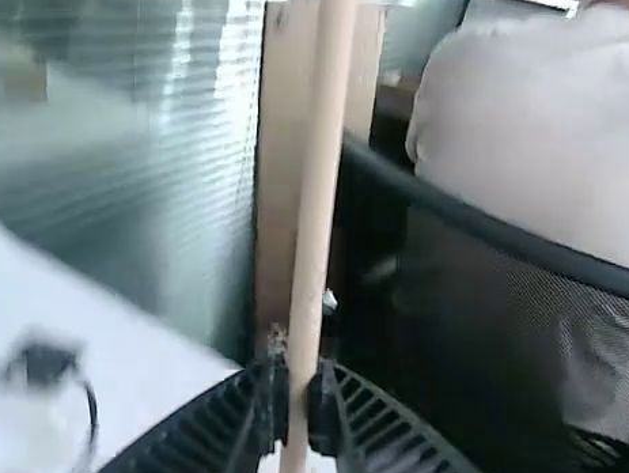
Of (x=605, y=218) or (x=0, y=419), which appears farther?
(x=605, y=218)

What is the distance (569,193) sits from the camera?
2.368ft

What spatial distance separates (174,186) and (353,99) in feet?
1.603

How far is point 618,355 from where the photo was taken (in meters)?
0.629

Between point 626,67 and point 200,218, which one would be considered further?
point 200,218

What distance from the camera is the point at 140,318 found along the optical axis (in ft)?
2.080

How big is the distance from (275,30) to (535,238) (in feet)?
2.591

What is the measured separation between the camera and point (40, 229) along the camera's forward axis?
0.951m

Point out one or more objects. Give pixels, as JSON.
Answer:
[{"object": "wooden chopstick", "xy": [319, 177]}]

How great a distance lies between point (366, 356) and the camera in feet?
2.816

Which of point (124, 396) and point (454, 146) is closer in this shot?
point (124, 396)

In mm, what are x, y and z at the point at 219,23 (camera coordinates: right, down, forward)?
(-171, -382, 1134)

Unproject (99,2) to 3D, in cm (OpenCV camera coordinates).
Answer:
(-31.7, -34.6, 93.7)

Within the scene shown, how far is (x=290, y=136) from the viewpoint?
1289mm

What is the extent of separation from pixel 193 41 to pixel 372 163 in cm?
60.2

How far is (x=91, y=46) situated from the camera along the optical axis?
0.950m

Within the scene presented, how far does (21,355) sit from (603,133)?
2.105 feet

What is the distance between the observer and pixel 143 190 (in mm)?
1111
